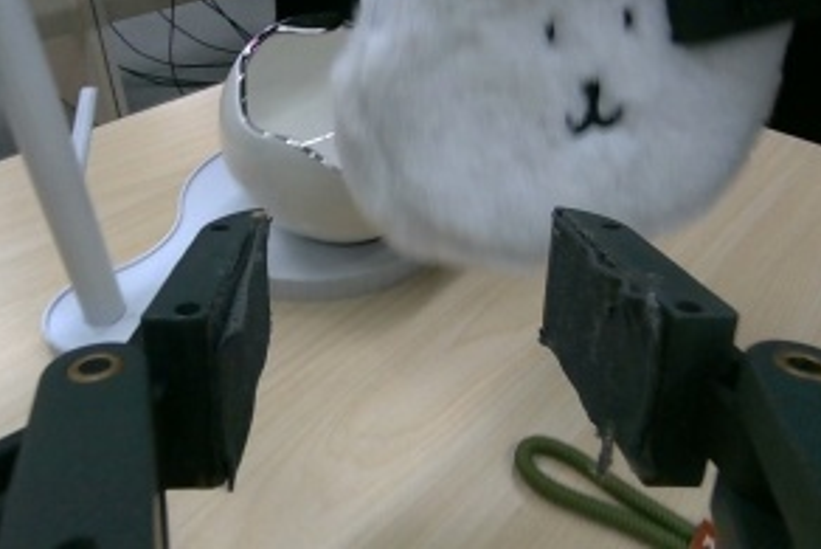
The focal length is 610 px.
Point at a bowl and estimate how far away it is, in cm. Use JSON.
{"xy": [274, 99], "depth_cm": 34.0}
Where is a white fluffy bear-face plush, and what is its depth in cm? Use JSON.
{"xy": [527, 105], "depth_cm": 17.8}
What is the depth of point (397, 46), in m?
0.160
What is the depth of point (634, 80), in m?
0.185
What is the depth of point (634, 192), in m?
0.189
